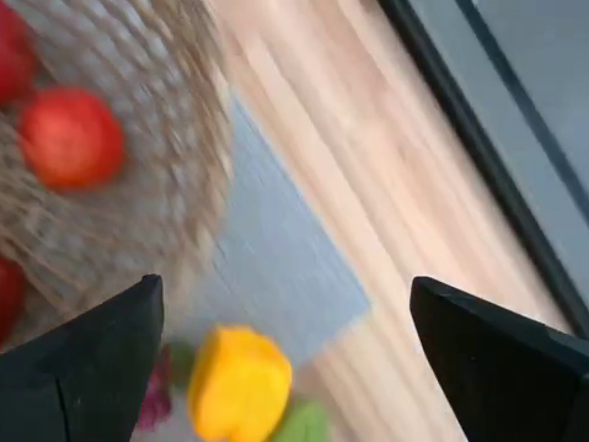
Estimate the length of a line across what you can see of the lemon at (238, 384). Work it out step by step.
Real span ≈ 7.7 cm
Edge pixels: (189, 384), (292, 384)
Apparent span = 292 − 189 = 103 px
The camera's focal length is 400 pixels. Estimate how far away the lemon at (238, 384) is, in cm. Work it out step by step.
Distance = focal length × real span ÷ apparent span = 400 × 7.7 ÷ 103 = 29.9 cm
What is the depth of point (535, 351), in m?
0.07
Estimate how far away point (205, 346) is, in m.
0.31
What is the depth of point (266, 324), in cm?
35.2
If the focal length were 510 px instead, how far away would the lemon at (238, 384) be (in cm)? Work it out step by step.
Distance = focal length × real span ÷ apparent span = 510 × 7.7 ÷ 103 = 38.1 cm
